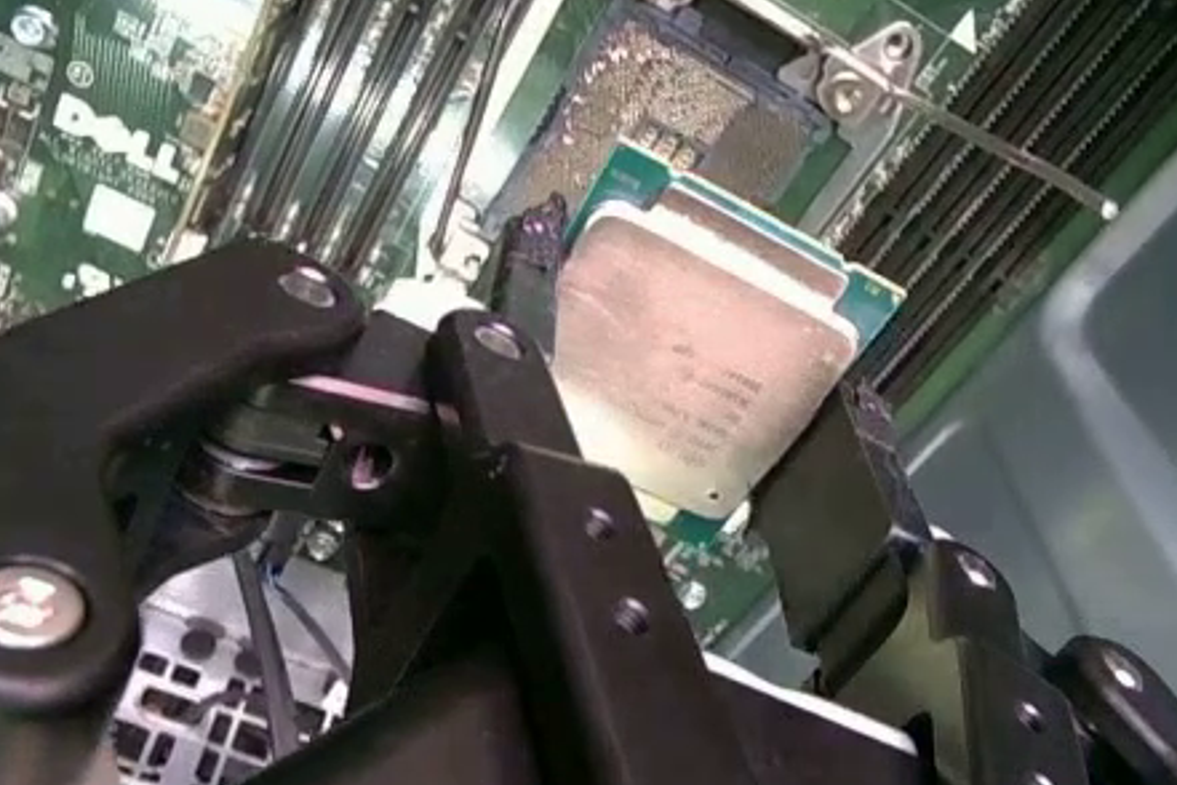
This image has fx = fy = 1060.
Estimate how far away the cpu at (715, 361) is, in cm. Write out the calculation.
Real span ≈ 4.2 cm
Opposite edges: (562, 273), (811, 417)
Apparent span = √((811 − 562)² + (417 − 273)²) = 288 px
Depth = focal length × real span ÷ apparent span = 1060 × 4.2 ÷ 288 = 15.5 cm
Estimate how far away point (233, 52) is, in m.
0.21
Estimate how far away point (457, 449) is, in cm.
10.2
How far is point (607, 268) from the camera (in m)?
0.14
